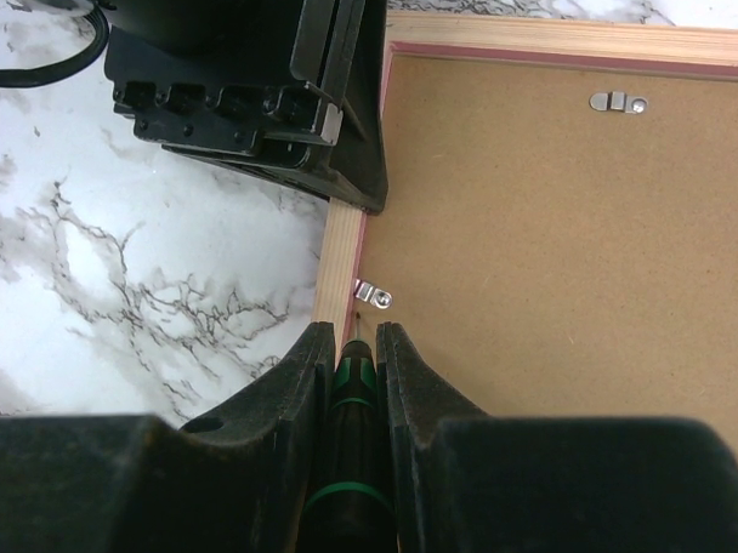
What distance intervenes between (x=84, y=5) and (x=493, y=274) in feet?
0.535

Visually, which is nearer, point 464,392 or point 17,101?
point 464,392

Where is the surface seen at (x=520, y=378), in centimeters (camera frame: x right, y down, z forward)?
(6.3, 4.3, 19.8)

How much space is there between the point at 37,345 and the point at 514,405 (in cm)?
24.1

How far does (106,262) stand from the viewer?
247 mm

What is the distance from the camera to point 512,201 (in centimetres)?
20.4

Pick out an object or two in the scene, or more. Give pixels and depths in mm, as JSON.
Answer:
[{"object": "small metal clip", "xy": [372, 296], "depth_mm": 211}]

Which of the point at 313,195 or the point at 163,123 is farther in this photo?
the point at 313,195

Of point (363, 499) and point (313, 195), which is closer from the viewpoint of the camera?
point (363, 499)

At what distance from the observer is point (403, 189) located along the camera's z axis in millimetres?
213

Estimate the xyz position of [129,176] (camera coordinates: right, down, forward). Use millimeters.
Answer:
(-125, -52, 249)

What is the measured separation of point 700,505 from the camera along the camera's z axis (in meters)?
0.030

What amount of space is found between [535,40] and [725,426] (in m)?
0.174

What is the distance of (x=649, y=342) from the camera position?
0.624 feet

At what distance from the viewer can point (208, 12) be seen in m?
0.110

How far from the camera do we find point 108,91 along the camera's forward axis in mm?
255

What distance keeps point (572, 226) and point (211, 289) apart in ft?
0.557

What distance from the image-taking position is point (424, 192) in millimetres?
211
